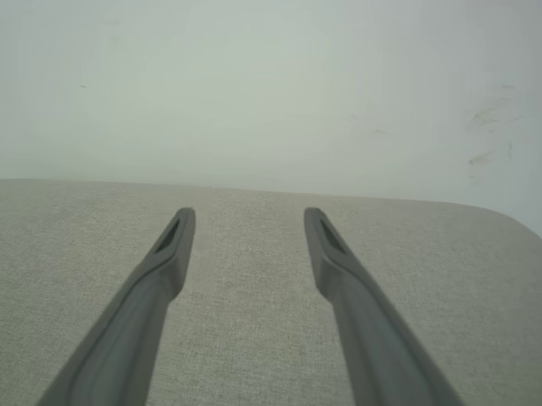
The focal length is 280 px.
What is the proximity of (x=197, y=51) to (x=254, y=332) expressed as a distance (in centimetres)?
52.6

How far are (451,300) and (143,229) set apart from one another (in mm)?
370

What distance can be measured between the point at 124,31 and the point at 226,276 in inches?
21.53

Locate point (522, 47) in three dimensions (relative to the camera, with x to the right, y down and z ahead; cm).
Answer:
(44.0, -27.3, 48.8)

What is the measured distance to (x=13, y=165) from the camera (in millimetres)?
710

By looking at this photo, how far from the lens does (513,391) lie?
21.6cm

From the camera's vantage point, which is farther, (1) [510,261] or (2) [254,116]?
(2) [254,116]

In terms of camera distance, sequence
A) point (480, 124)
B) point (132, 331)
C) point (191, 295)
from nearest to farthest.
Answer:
point (132, 331)
point (191, 295)
point (480, 124)

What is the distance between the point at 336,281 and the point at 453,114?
0.612 m

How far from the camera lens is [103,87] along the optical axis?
58.2cm

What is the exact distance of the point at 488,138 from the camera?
569mm

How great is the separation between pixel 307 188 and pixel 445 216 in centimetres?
28.9

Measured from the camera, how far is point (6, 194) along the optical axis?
1.494 ft

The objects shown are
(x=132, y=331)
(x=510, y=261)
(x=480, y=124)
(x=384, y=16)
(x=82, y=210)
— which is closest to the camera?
(x=132, y=331)

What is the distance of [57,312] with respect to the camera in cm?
24.6

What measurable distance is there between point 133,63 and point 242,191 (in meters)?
0.371

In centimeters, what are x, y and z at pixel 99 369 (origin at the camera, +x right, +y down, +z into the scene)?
(-3.4, 3.4, 5.2)

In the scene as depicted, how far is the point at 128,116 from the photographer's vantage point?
609 millimetres

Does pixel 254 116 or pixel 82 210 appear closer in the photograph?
pixel 82 210

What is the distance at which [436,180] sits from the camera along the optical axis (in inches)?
24.50

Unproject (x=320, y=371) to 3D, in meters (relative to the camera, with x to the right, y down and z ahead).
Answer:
(0.039, 0.133, 0.220)

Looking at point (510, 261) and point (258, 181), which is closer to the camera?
point (510, 261)

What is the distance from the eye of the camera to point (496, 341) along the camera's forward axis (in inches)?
9.89
